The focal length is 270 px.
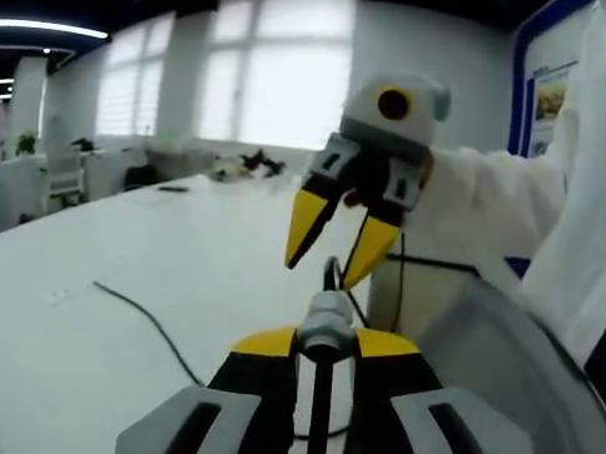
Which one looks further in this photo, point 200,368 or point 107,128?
point 107,128

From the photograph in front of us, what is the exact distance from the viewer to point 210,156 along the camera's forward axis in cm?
249.0

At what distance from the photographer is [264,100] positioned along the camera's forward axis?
2332 millimetres

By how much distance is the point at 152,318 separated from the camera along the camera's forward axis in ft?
1.36

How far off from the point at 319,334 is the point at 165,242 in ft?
2.45

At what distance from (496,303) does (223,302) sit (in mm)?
471

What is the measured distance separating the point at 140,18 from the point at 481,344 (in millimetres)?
4410

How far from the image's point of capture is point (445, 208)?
268 millimetres

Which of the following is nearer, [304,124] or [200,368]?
[200,368]

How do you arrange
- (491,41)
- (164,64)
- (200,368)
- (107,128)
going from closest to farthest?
(200,368) → (491,41) → (164,64) → (107,128)

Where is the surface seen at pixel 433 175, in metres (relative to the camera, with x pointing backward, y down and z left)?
(-0.257, -0.054, -0.141)

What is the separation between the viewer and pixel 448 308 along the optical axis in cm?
24.7

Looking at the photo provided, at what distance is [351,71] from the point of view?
80.71 inches

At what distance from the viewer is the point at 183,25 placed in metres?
2.25

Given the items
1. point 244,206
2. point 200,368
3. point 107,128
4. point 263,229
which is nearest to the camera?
point 200,368

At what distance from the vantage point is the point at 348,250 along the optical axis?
0.83 metres

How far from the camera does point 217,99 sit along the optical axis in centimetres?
243.8

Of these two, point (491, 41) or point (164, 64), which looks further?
point (164, 64)

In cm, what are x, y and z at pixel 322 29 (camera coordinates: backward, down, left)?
(-197.9, -185.2, -14.9)

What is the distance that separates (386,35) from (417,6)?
481 mm

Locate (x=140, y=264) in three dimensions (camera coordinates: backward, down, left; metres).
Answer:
(-0.578, 0.101, 0.412)

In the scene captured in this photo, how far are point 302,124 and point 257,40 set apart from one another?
104.3 centimetres

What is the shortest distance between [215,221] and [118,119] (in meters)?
3.32
